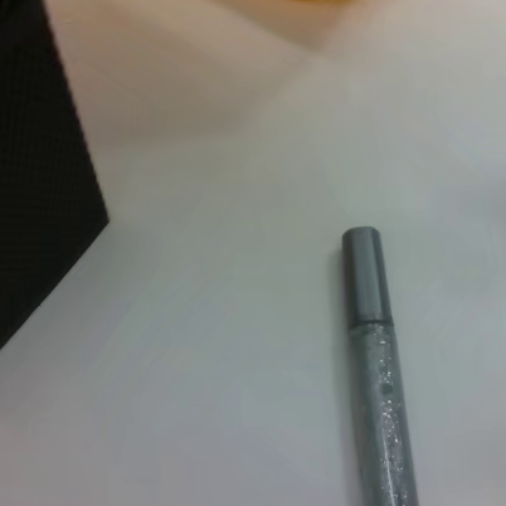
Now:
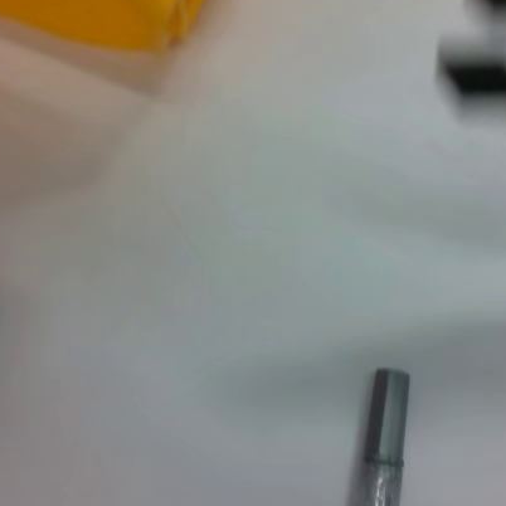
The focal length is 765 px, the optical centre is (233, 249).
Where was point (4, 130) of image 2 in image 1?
[146, 67]
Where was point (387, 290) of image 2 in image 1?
out of view
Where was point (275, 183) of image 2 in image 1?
[436, 160]
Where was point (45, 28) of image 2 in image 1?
out of view
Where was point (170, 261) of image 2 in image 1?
[308, 225]
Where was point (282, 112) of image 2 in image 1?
[451, 89]
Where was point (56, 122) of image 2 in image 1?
[201, 67]
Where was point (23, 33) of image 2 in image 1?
out of view
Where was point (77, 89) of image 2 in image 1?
[228, 38]
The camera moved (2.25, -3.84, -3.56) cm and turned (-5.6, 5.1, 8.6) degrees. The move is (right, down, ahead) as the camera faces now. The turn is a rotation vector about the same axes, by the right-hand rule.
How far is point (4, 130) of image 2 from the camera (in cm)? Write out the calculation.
Same point in image 1: (146, 67)
Lens distortion: small
With the camera's turn undone = (146, 67) rotated by (5.6, -5.1, -8.6) degrees = (39, 4)
Parallax in y = 4 − 130 = -126 px
Pixels from centre = 4 − 249 = -245 px
Depth = (focal length × move down − pixels from centre × move ahead) ÷ parallax = (765 × (-3.84) − (-245) × (-3.56)) ÷ (-126) = (-2937.6 − 872.2) ÷ (-126) = -3809.8 ÷ (-126) = 30.2 cm
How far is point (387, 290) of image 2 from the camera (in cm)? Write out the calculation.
Same point in image 1: out of view, so can't triangulate
Estimated depth ≈ 28.2 cm
